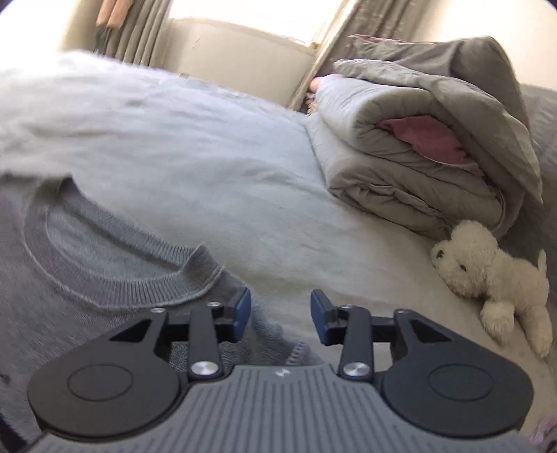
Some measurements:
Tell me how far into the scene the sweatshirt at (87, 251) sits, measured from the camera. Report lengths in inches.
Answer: 6.0 inches
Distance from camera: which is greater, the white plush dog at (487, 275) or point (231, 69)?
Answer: point (231, 69)
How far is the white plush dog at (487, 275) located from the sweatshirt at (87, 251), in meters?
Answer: 0.467 meters
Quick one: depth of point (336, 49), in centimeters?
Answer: 166.1 centimeters
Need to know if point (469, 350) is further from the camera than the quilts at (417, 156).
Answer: nope
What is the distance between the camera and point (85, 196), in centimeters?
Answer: 19.0 centimeters
